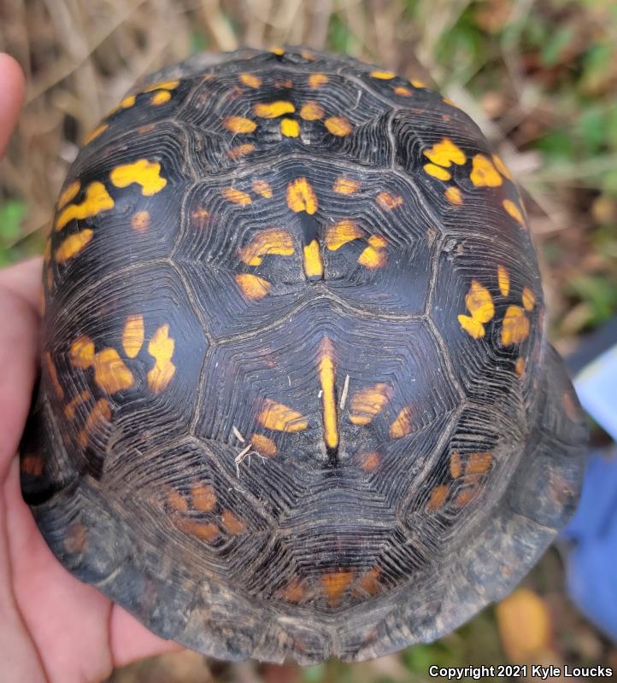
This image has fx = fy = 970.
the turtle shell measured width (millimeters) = 111
